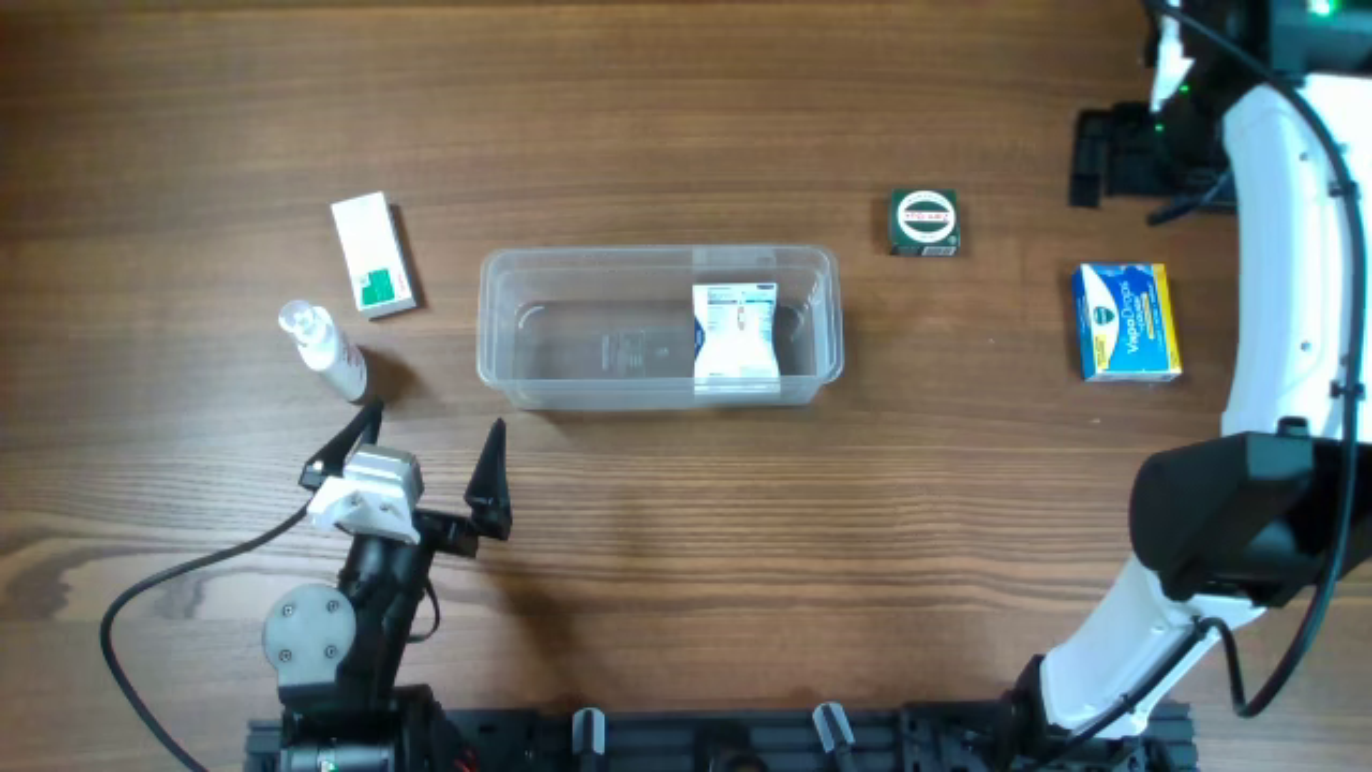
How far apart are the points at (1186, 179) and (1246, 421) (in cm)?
23.3
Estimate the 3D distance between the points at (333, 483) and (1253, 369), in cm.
57.2
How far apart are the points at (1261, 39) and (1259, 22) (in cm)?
1.1
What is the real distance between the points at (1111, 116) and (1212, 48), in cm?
16.5
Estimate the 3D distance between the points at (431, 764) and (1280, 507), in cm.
56.8
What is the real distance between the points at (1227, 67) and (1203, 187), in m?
0.156
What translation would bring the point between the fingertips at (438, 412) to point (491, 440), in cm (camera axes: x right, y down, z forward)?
4.6, 2.0, -2.5
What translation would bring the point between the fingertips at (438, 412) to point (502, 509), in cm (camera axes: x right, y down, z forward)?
5.1, 7.2, -1.3
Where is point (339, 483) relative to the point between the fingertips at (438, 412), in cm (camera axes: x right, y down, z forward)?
-5.6, 4.8, -5.5
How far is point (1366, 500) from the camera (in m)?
0.473
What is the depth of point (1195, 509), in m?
0.478
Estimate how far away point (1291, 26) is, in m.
0.477
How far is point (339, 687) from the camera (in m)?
0.578
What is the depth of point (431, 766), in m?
0.706
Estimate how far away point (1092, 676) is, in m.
0.630
